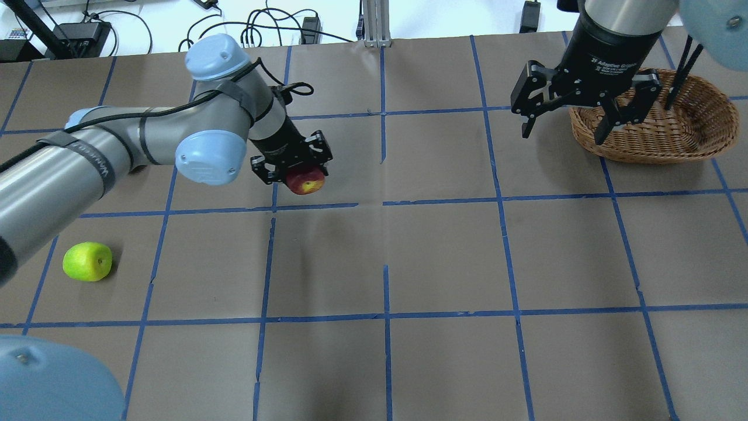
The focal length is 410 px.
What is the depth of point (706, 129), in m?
0.90
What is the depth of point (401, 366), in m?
0.74
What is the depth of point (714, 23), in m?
0.24
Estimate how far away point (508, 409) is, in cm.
70.6
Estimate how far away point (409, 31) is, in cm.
119.5
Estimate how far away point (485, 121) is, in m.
0.95
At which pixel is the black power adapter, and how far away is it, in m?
(530, 16), 1.155 m
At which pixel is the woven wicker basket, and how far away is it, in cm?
(700, 120), 90.6 cm
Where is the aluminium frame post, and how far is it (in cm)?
(377, 13), 97.1 cm
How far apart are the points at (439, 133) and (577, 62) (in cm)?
53.7
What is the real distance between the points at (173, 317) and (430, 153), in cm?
63.9
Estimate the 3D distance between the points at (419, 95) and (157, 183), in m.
0.65
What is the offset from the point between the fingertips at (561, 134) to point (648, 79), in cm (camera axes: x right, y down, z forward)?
5.1, -4.2, -9.5
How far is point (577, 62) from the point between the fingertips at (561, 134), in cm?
13.4
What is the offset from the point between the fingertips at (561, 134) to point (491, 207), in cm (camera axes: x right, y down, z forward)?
0.2, 9.2, 33.2
